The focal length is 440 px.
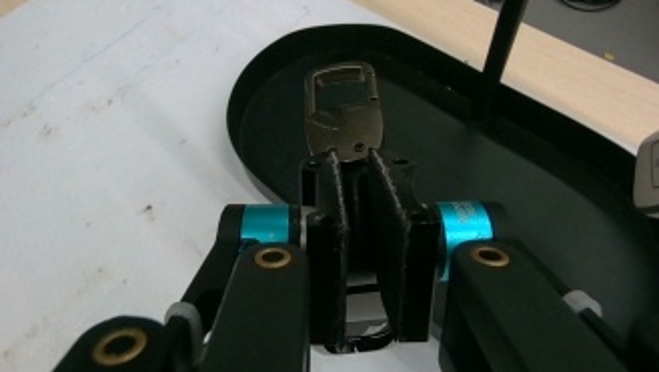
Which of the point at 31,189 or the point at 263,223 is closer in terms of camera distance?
the point at 263,223

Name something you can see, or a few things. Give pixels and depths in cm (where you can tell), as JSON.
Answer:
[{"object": "key fob", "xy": [343, 113]}, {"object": "black tray", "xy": [585, 223], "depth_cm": 27.0}]

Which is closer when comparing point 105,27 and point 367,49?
point 367,49

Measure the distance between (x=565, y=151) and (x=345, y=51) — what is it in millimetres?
173

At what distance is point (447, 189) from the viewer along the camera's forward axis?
28.8 cm

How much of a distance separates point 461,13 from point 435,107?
13.1 centimetres

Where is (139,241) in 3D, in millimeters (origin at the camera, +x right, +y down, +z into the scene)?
(-127, 37, 286)

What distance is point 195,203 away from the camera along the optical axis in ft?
0.972

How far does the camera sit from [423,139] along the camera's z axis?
1.007 ft

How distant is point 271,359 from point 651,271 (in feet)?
0.913

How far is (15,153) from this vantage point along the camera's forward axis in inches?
13.14

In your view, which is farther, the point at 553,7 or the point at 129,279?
the point at 553,7

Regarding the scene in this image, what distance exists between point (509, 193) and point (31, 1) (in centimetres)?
49.4

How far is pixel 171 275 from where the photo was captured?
27.2cm

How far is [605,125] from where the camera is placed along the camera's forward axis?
32.6 cm

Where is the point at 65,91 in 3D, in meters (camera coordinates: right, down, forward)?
(-0.230, -0.083, 0.363)

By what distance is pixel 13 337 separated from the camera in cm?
26.2

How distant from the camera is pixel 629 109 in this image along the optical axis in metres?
0.331
